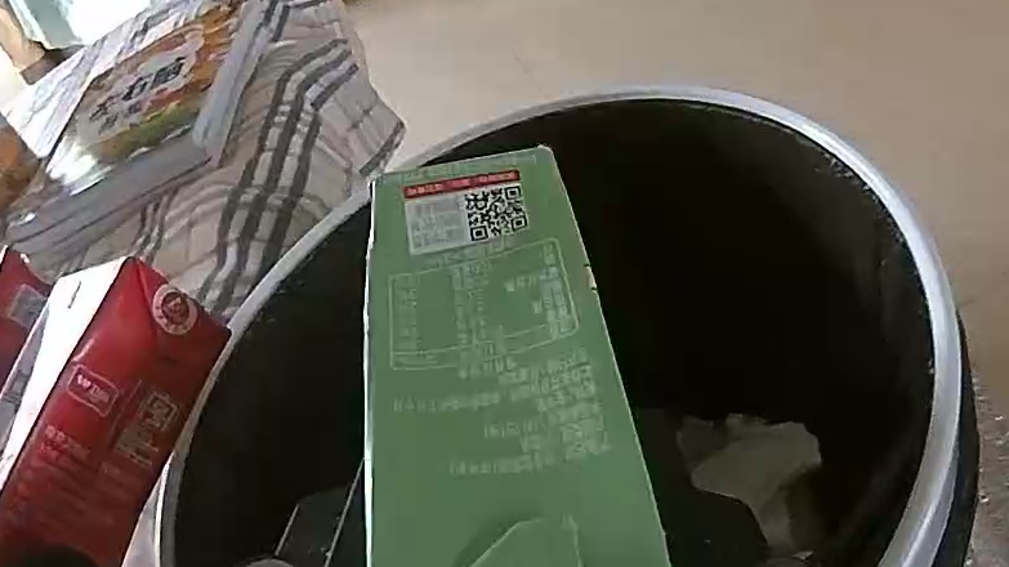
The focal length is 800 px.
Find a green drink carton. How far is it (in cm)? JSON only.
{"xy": [504, 449], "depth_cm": 9.1}
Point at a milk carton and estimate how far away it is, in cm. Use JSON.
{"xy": [86, 410], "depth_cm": 14.8}
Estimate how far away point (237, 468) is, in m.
0.216
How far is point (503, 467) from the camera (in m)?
0.089
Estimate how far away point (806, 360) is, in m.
0.233
